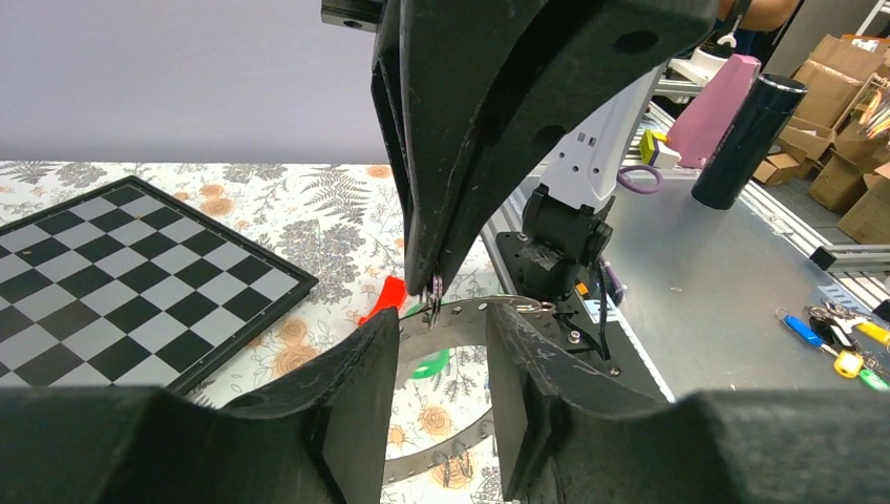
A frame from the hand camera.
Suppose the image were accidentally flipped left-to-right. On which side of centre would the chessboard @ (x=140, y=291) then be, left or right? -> right
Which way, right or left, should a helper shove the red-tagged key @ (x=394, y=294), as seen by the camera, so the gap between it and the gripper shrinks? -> right
